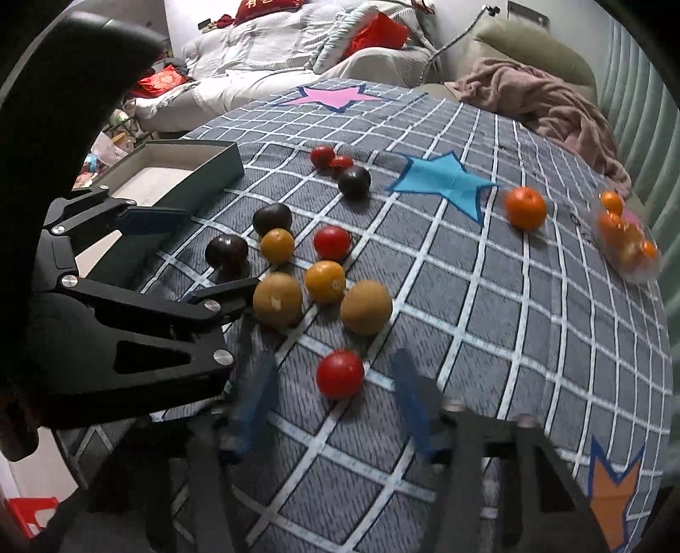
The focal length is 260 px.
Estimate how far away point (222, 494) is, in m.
0.04
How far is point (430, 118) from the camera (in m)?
0.32
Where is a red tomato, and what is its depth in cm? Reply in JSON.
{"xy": [341, 369], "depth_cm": 10.6}
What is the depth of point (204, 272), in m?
0.16
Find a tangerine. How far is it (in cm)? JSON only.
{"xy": [525, 206], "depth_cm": 16.0}
